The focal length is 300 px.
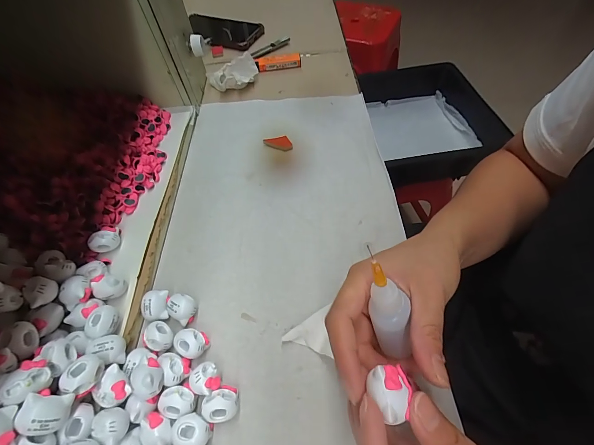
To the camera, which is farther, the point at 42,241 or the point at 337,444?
the point at 42,241

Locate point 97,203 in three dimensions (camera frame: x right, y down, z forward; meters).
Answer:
(-0.203, -0.019, 0.301)

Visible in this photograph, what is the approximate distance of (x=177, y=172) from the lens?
1.140ft

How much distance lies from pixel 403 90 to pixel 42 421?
847 millimetres

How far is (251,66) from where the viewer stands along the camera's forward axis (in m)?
0.46

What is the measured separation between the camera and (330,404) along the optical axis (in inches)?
8.59

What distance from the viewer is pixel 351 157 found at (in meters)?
0.35

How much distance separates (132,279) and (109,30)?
283 millimetres

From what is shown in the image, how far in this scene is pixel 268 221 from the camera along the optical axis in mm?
312

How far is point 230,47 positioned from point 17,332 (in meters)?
0.51

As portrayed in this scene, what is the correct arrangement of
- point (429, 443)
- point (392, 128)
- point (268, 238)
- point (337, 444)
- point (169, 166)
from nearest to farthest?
point (429, 443)
point (337, 444)
point (268, 238)
point (169, 166)
point (392, 128)

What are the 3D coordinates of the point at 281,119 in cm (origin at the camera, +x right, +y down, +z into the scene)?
(-2.2, -14.0, 40.1)

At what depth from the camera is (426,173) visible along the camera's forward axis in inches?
23.57

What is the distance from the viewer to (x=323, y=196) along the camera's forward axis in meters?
0.32

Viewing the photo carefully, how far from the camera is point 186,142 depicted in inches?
14.92

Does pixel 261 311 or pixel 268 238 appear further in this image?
pixel 268 238

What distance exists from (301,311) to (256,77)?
0.38m

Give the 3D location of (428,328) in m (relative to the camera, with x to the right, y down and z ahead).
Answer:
(0.071, 0.057, 0.160)

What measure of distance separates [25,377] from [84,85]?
1.102ft

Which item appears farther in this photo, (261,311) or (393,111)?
(393,111)

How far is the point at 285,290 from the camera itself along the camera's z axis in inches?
10.75

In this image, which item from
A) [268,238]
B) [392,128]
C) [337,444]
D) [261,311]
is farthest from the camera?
[392,128]

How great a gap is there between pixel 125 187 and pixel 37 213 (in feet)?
0.25
